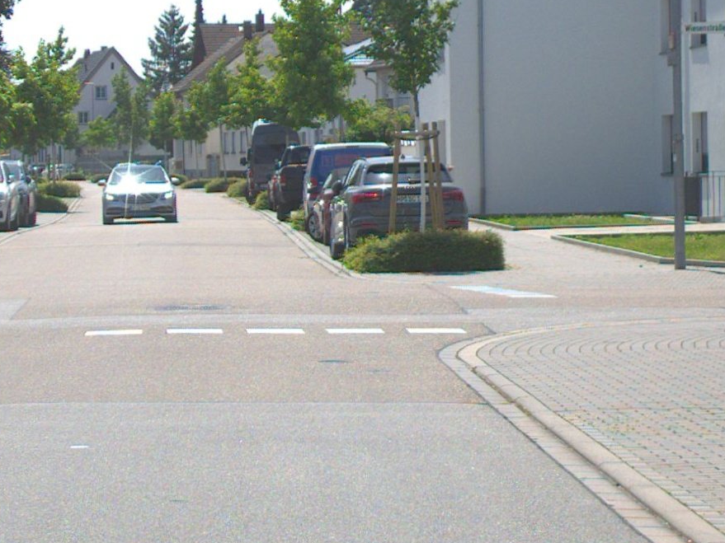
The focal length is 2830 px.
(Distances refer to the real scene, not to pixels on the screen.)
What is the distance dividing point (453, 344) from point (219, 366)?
2800 millimetres

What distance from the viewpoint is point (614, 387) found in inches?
733

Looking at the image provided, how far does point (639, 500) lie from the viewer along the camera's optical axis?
12943 mm

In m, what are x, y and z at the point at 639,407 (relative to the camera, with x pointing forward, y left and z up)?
(17.37, -1.69, -0.83)

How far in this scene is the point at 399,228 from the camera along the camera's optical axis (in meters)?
38.5

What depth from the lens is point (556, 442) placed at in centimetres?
1555

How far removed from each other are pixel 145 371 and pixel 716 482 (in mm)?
7516

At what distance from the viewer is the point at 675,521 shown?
12.2 meters

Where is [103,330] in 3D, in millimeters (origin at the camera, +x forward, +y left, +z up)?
(24439, 2244, -502)

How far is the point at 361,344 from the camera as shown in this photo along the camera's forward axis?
74.5ft

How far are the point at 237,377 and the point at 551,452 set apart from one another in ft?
16.1

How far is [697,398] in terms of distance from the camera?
1783 cm

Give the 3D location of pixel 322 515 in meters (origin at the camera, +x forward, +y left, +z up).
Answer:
(12.30, 0.17, -1.05)

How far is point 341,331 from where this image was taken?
24104mm

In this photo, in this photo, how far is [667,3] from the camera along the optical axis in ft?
226
